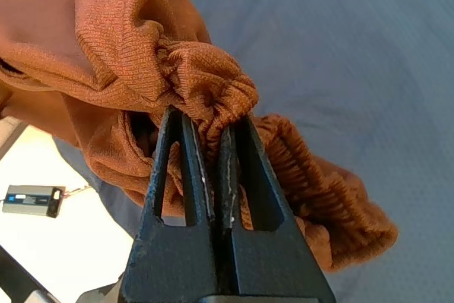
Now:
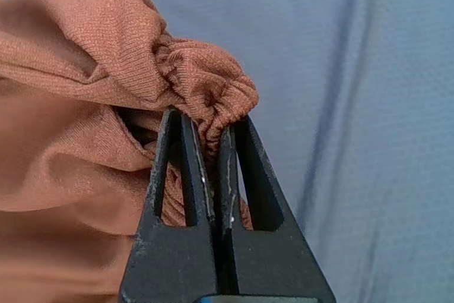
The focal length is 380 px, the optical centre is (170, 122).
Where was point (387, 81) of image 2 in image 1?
out of view
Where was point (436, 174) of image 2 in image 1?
out of view
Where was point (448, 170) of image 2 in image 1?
out of view
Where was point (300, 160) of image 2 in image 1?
out of view
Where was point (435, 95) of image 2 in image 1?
out of view
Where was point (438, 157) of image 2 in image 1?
out of view
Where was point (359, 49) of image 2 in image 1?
out of view
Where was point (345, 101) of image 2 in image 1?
out of view
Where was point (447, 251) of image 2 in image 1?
out of view
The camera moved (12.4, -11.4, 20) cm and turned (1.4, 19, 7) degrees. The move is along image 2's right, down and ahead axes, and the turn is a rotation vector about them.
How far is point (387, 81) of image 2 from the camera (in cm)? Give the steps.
Same point in image 1: out of view, so can't triangulate
Depth ≈ 33.8 cm
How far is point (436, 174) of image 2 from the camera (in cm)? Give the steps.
Same point in image 1: out of view, so can't triangulate
Depth ≈ 29.6 cm
